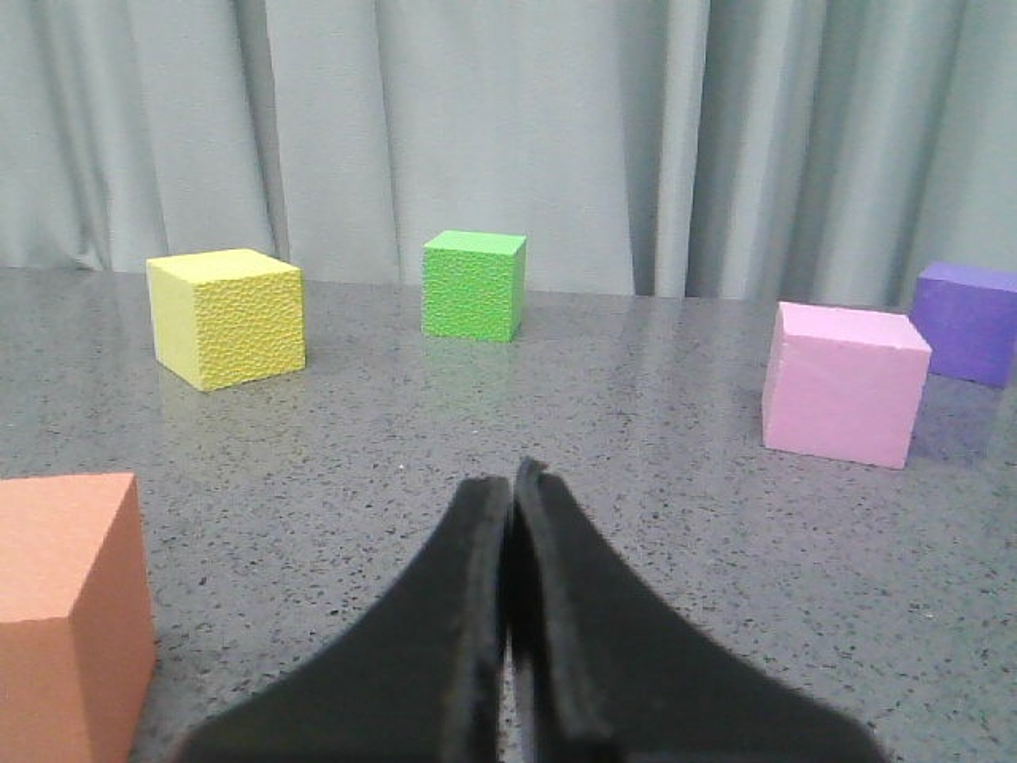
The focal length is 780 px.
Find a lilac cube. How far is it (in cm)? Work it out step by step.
Position in the image: (965, 305)
Endpoints: (955, 378), (974, 268)
Span in the image = √((974 − 955)² + (378 − 268)²) = 112 px
Physical span ≈ 7.2 cm
Distance = focal length × physical span / span in the image = 780 × 7.2 / 112 = 50.1 cm
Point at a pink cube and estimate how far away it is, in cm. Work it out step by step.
Position in the image: (846, 372)
Endpoints: (833, 457), (856, 311)
Span in the image = √((856 − 833)² + (457 − 311)²) = 148 px
Physical span ≈ 7.5 cm
Distance = focal length × physical span / span in the image = 780 × 7.5 / 148 = 39.5 cm
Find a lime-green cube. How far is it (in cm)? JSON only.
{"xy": [474, 271], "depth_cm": 50.2}
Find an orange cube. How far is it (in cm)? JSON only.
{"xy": [75, 603], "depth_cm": 16.0}
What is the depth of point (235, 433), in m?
0.371
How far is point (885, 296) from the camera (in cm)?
67.0
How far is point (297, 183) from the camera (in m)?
0.615
